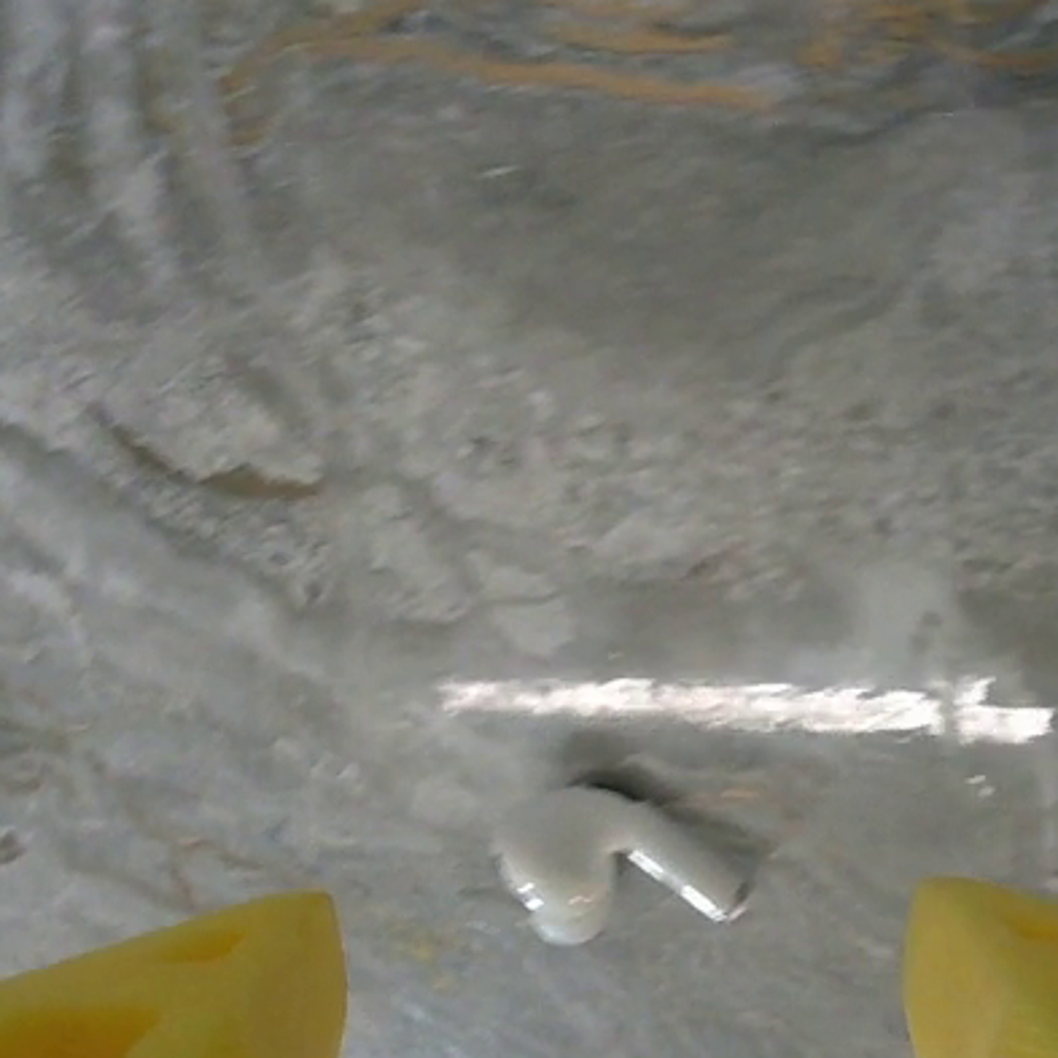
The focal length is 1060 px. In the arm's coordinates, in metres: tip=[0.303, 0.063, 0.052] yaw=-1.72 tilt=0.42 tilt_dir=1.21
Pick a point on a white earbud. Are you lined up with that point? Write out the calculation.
White earbud: at (604, 865)
Where the gripper would land: (755, 718)
Offset right in the image ~ -0.018 m
Offset up in the image ~ -0.023 m
Image right, in the arm's axes = (cos(yaw), sin(yaw)) = (cos(-1.72), sin(-1.72)) = (-0.149, -0.989)
Image up, in the arm's axes = (-sin(yaw), cos(yaw)) = (0.989, -0.149)
Move = offset right * image right + offset up * image up = -0.018 * (-0.149, -0.989) + (-0.023) * (0.989, -0.149) = (-0.020, 0.021) m
Goal = tip + move = (0.303, 0.063) + (-0.020, 0.021) = (0.283, 0.084) m
Length of the move = sqrt((-0.020)**2 + 0.021**2) = 0.029 m
Lined up (within 0.02 m)? 0.029 >= 0.02, so no
